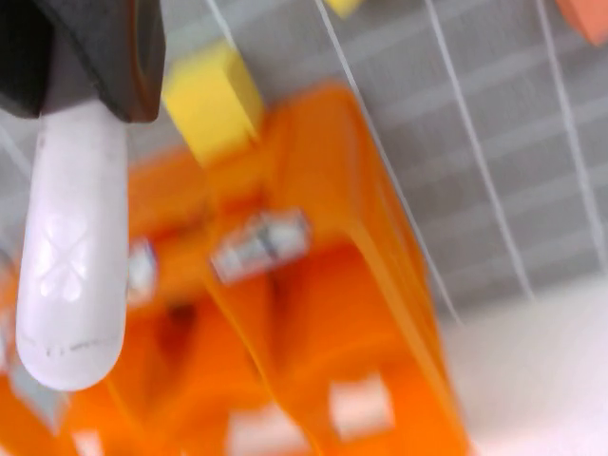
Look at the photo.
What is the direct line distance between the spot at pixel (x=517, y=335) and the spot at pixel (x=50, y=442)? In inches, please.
10.9 in

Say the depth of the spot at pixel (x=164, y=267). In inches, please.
9.1 in

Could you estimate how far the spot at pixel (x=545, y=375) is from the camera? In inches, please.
13.2 in

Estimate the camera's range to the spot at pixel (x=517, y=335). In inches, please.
14.3 in

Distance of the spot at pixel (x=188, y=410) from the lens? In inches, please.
11.6 in

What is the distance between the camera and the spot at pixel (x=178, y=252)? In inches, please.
9.2 in

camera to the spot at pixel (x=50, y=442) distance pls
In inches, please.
11.8 in

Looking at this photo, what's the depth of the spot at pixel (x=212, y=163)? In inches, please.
11.5 in

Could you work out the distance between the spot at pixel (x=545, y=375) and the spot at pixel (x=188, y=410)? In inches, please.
8.0 in

